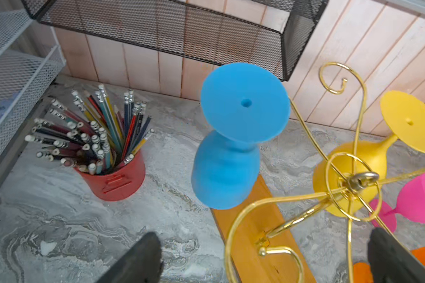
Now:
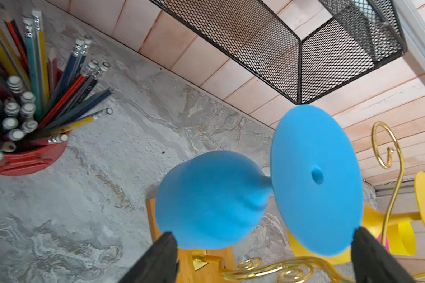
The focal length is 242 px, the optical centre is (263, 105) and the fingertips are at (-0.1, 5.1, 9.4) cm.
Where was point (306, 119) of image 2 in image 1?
[230, 71]
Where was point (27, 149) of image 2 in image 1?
[114, 170]
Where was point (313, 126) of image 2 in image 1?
[240, 75]
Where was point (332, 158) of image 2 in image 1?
[256, 89]
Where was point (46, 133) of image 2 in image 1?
[123, 159]
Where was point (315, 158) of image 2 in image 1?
[242, 93]
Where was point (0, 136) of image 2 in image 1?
[93, 158]
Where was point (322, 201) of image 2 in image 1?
[252, 116]
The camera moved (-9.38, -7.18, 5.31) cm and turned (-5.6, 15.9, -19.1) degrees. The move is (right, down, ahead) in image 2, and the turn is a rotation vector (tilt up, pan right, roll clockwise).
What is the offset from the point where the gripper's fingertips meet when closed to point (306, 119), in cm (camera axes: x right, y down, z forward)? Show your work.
Same point in image 1: (230, 71)
Lens distortion: small
Without the rotation = (230, 71) rotated by (5.6, -15.9, 19.1) degrees = (176, 22)
Parallax in x = 176 - 306 = -130 px
Pixels from centre = 176 - 263 = -87 px
Depth = (focal length * move right - pixels from centre * move ahead) / parallax = (242 * (-9.38) - (-87) * 5.31) / (-130) = (-2269.96 - (-461.97)) / (-130) = -1807.99 / (-130) = 13.9 cm
Right of the camera = (x - centre x) * depth / focal length = (306 - 263) * 13.9 / 242 = 2.5 cm
Down from the camera = (y - centre y) * depth / focal length = (119 - 105) * 13.9 / 242 = 0.8 cm
Offset = (right, down, depth) - fingertips = (2.5, 0.8, 13.9) - (-0.1, 5.1, 9.4) = (2.6, -4.3, 4.5) cm
Is that point where the fingertips would close? no
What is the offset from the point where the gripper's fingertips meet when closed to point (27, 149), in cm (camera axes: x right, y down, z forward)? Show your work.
Same point in image 1: (114, 170)
Lens distortion: small
Without the rotation = (114, 170) rotated by (5.6, -15.9, 19.1) degrees = (-11, 81)
Parallax in y = 81 - 149 = -68 px
Pixels from centre = 81 - 105 = -24 px
Depth = (focal length * move down - pixels from centre * move ahead) / parallax = (242 * (-7.18) - (-24) * 5.31) / (-68) = (-1737.56 - (-127.44)) / (-68) = -1610.12 / (-68) = 23.7 cm
Right of the camera: about -23.3 cm
Down from the camera: about 4.0 cm
Offset = (right, down, depth) - fingertips = (-23.3, 4.0, 23.7) - (-0.1, 5.1, 9.4) = (-23.2, -1.1, 14.3) cm
Is that point where the fingertips would close? no
